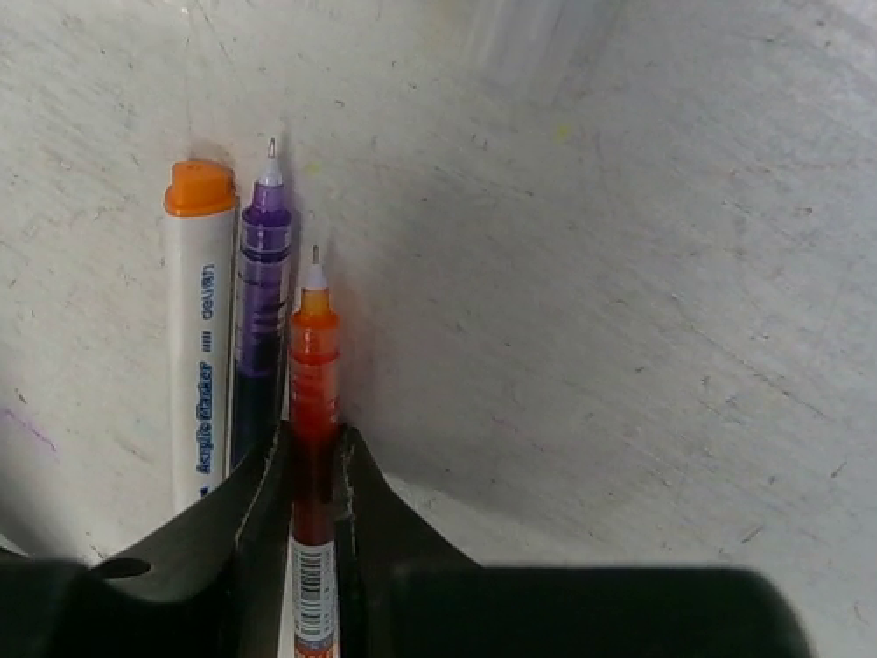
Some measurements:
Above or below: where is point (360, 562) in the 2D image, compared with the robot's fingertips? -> Below.
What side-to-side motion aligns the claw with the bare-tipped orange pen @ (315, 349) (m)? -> 0.001 metres right.
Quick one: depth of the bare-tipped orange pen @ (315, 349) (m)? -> ~0.130 metres.
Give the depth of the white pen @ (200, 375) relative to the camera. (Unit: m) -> ~0.144 metres.
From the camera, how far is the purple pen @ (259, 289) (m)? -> ~0.128 metres.
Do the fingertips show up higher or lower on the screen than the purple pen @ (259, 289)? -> Lower.
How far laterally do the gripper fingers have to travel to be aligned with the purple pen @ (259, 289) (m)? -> 0.009 metres left.
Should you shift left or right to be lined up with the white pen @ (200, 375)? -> Left.
